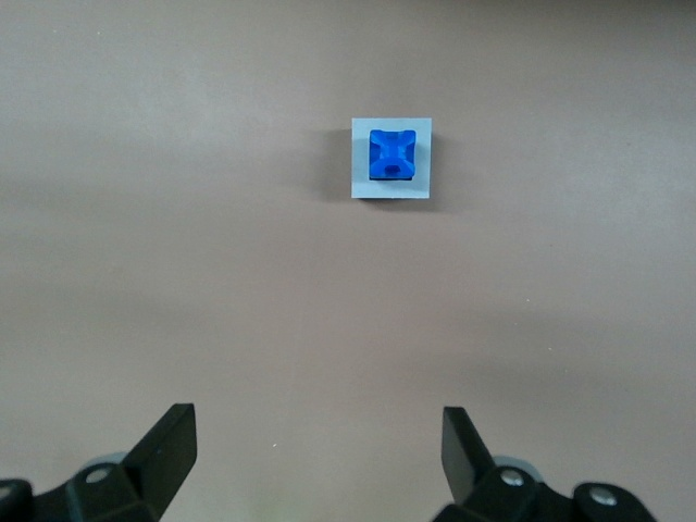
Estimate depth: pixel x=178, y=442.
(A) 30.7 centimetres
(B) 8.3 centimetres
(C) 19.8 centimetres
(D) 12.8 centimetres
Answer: (D)
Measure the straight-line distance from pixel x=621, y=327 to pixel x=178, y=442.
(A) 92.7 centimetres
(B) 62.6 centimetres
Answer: (B)
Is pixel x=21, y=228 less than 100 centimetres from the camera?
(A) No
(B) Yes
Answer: (B)
